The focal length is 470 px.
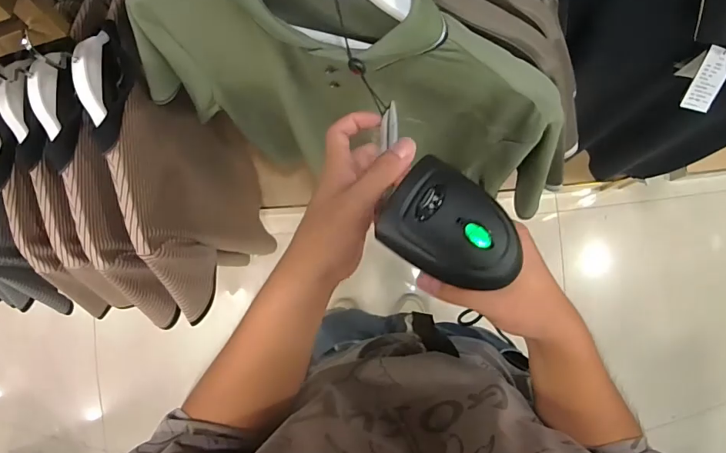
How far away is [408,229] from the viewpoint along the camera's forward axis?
27.8 centimetres

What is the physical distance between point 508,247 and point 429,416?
171 mm

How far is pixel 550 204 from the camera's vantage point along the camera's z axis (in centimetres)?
146.5

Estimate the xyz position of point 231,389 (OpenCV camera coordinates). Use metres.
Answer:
(-0.104, 0.135, 0.358)

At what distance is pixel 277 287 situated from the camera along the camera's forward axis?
1.153 feet

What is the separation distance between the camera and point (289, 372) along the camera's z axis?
372 millimetres

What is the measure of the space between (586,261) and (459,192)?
1.414m

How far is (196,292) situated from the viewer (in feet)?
2.283

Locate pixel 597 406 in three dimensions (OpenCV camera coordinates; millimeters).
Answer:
(194, 154, 337)

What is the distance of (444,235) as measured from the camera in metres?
0.274

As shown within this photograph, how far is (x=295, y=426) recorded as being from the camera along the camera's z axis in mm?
323

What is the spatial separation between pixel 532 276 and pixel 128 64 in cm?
53.5

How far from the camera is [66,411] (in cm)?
154.9

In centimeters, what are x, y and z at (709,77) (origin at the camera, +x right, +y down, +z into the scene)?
(43.1, -16.6, 44.3)

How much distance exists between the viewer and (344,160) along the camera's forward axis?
14.34 inches
